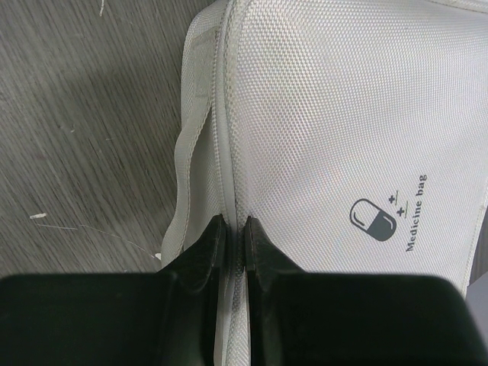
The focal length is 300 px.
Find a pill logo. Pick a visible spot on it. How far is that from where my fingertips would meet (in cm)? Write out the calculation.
Where the fingertips would meet: at (235, 222), depth ≈ 14.9 cm
Pill logo: at (367, 216), depth ≈ 17.5 cm
Forward = object depth − fingertip depth = 17.5 − 14.9 = 2.6 cm
Right of the fingertips ≈ 7.7 cm
Down from the fingertips ≈ 0.0 cm
Distance = √(forward² + right² + down²) = √(2.6² + 7.7² + 0.0²) = 8.1 cm
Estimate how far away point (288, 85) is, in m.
0.126
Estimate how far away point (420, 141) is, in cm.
17.4
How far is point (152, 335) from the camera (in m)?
0.034
